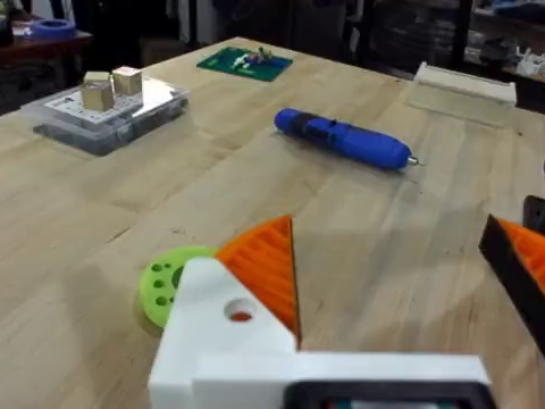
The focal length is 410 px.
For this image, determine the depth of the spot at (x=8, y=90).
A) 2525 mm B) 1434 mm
A
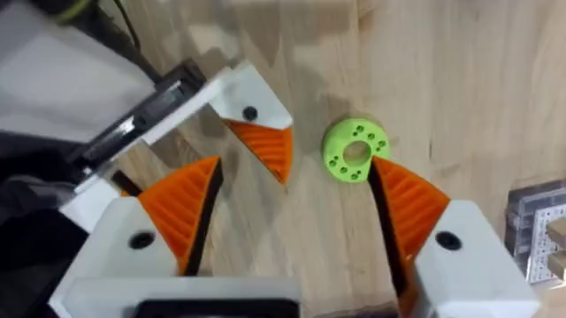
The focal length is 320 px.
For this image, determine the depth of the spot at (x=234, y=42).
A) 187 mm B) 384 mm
B
